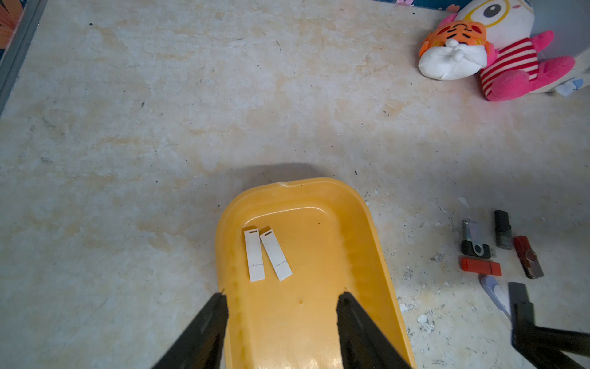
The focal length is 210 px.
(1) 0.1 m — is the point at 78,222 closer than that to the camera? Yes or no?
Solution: no
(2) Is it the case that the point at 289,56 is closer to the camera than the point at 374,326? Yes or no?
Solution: no
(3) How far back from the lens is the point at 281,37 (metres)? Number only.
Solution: 0.372
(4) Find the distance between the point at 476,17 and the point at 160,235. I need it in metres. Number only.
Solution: 0.593
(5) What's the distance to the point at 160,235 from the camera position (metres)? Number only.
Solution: 0.248
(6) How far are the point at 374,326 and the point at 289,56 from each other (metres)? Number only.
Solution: 0.387
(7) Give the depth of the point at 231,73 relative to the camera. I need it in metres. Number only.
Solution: 0.333
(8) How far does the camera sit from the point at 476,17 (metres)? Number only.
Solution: 0.359
